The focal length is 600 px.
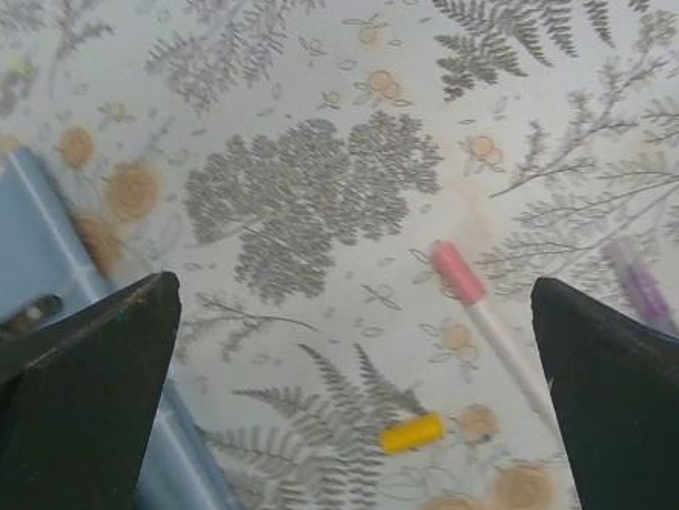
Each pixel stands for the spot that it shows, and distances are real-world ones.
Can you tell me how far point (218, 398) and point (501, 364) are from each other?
14.5cm

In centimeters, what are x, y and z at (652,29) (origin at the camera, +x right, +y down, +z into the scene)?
(14.9, -10.7, 27.5)

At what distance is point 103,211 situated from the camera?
321mm

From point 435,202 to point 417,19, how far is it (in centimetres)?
9.1

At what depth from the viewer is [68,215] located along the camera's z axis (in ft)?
1.063

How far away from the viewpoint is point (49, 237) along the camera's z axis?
309 mm

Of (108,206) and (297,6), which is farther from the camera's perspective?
(108,206)

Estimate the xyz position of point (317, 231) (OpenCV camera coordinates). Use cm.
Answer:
(-1.1, -1.2, 30.5)

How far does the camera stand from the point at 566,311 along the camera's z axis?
0.410 feet

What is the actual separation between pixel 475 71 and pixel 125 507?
0.796ft

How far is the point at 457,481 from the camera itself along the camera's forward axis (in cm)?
30.3

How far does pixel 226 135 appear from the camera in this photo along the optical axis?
12.15 inches

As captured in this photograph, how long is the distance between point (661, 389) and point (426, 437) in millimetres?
223

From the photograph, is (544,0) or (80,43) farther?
(80,43)

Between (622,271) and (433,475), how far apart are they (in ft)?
0.448

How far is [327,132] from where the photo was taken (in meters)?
0.301

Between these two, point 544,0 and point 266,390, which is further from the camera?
point 266,390

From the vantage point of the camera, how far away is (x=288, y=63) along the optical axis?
0.989 ft

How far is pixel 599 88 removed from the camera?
0.280 m

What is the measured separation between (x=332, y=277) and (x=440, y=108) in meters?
0.099

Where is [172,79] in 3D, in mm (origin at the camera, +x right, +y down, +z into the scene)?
(-87, -91, 311)
